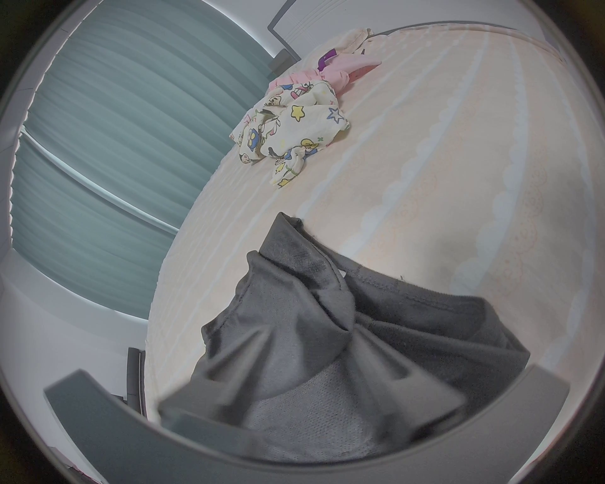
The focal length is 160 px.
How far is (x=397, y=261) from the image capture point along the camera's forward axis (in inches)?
3.84

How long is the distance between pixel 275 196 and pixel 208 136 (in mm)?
1431

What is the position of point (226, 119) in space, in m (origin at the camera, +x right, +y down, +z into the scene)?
(-0.644, -1.046, 1.120)

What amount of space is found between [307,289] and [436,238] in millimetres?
101

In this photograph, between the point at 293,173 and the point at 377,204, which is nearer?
the point at 377,204

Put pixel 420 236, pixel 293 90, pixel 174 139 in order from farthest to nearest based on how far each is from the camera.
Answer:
pixel 174 139 > pixel 293 90 > pixel 420 236

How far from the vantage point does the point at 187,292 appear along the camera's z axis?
1.137 feet

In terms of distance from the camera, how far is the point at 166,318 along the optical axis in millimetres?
435

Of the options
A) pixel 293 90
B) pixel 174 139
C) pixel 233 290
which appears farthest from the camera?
pixel 174 139

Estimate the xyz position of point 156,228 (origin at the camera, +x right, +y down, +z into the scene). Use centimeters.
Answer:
(-141.7, -13.4, 126.2)

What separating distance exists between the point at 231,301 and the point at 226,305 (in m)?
0.015

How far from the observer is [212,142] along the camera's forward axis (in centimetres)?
116.6

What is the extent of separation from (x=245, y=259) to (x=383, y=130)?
0.235 meters

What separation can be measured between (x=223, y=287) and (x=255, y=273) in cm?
8.3

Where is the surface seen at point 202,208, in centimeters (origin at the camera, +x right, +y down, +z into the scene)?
(-45.2, -15.4, 66.5)

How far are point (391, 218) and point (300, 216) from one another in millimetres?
95

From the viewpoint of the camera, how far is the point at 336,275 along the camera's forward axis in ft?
0.403

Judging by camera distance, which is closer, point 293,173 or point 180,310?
point 293,173

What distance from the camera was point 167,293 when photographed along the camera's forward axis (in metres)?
0.554

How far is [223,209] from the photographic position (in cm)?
39.9

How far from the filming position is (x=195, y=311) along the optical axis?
0.898ft

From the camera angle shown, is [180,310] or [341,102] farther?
[180,310]

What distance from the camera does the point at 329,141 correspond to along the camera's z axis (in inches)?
7.57
